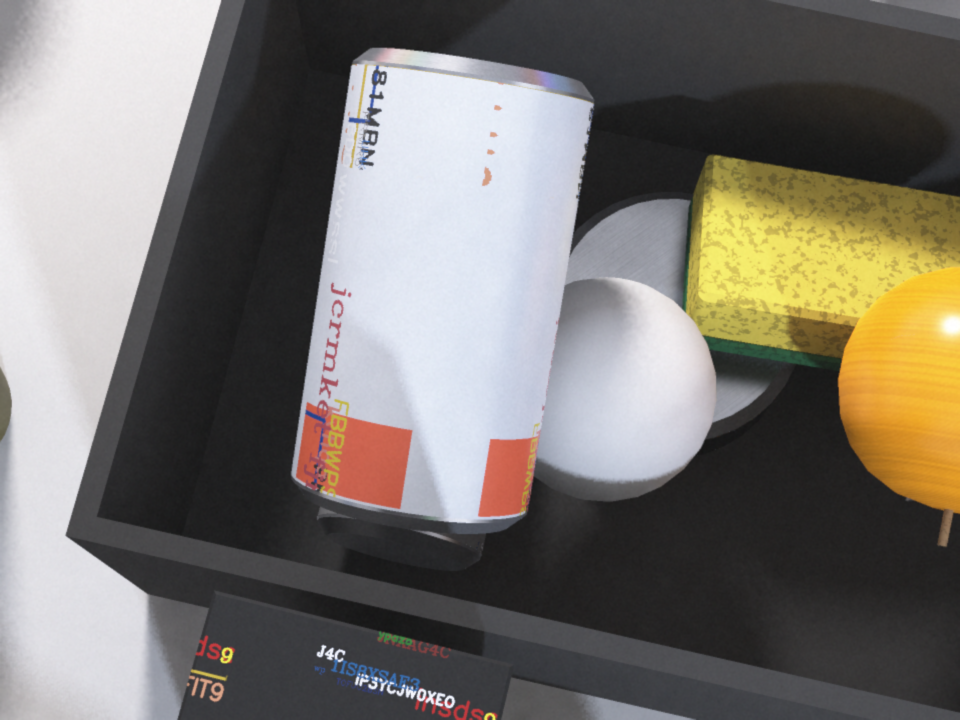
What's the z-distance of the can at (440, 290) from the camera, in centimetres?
approx. 43.4 centimetres

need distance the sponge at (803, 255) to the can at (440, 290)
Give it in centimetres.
approx. 13.9 centimetres

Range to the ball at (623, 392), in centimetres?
approx. 47.8 centimetres

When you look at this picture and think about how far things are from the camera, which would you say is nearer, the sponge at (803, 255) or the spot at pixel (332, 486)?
the spot at pixel (332, 486)

